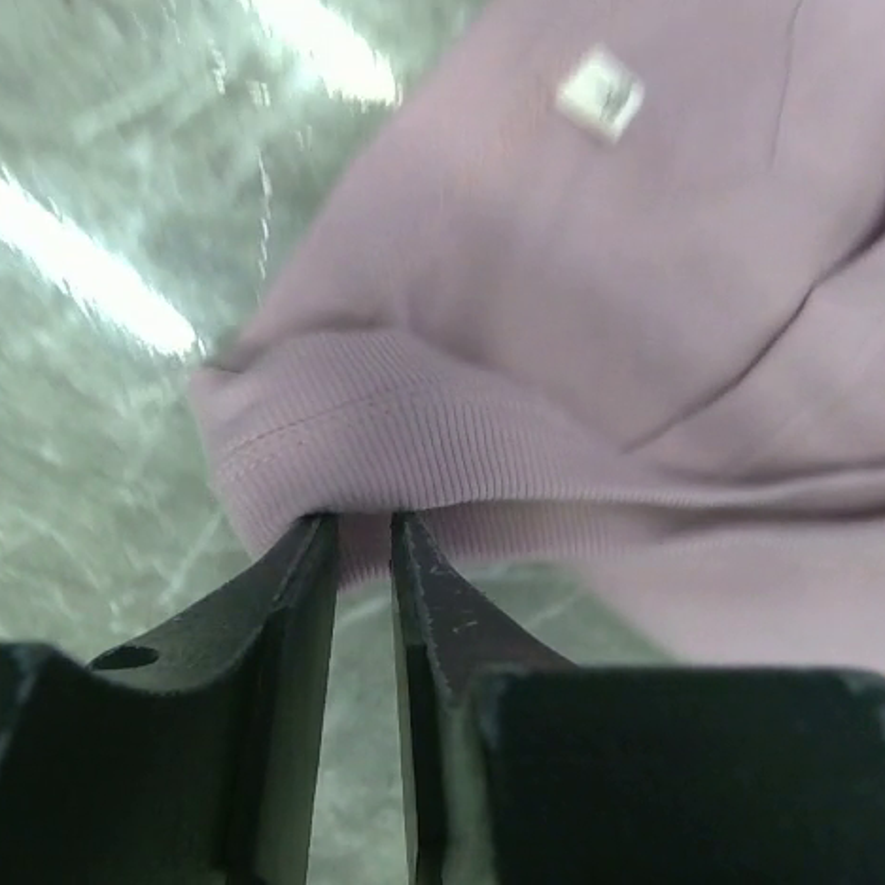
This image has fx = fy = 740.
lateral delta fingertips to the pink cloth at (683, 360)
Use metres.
Right by 0.077m
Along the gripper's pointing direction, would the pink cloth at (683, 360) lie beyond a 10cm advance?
No
